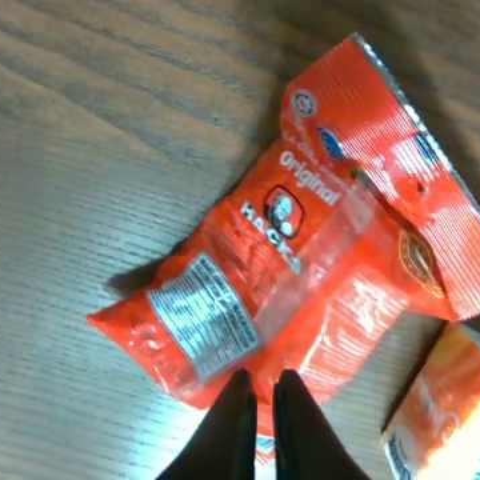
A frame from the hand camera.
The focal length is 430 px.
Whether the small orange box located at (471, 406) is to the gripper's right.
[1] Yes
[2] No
[1]
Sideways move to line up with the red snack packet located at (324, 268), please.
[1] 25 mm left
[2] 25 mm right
[2]
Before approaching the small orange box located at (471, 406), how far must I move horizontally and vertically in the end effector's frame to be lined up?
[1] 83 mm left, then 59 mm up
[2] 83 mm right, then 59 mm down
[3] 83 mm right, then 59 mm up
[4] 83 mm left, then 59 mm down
[2]
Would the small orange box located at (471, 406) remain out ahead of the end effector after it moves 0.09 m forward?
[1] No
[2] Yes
[1]
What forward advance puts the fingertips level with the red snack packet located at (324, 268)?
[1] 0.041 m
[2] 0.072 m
[2]
